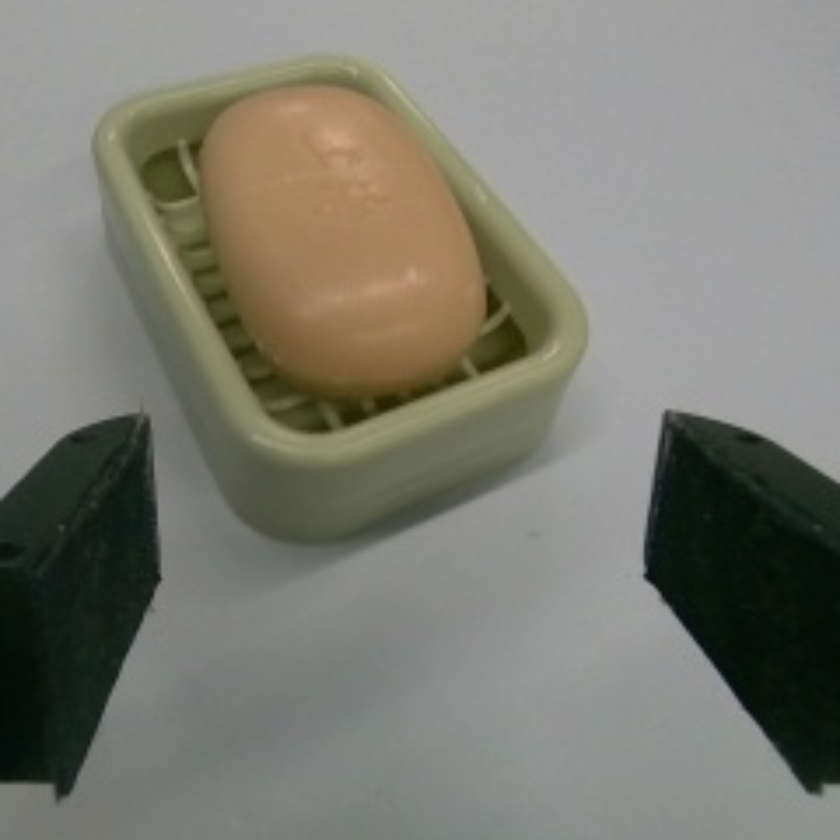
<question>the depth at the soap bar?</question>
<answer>16.1 centimeters</answer>
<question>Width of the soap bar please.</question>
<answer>5.3 centimeters</answer>
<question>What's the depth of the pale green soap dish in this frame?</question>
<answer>14.5 centimeters</answer>
